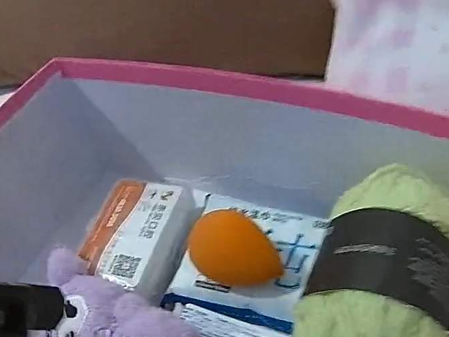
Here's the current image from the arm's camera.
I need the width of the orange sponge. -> 49 mm, roughly.
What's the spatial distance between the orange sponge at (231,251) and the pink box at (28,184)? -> They're about 160 mm apart.
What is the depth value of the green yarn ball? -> It's about 190 mm away.
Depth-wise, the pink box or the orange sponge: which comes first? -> That's the orange sponge.
